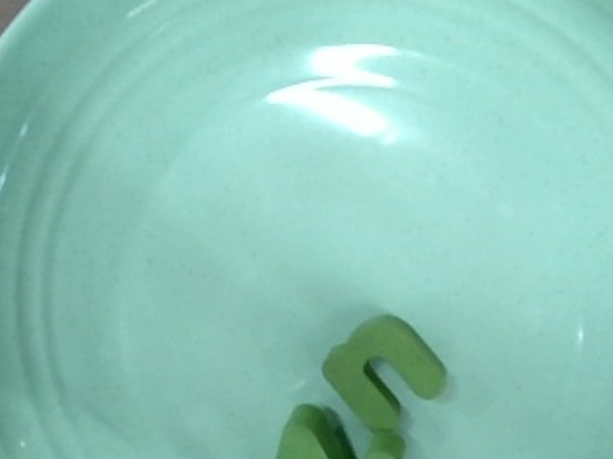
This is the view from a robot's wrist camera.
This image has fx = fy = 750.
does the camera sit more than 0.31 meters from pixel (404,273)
No
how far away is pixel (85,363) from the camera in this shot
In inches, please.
7.8 inches.
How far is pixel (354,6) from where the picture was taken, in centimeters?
I'd say 17.4 centimeters.
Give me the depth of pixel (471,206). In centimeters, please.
Maybe 17.5 centimeters.
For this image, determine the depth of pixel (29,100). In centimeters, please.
The camera is 18.1 centimeters from pixel (29,100).
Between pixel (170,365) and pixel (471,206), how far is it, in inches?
I get 3.4 inches.
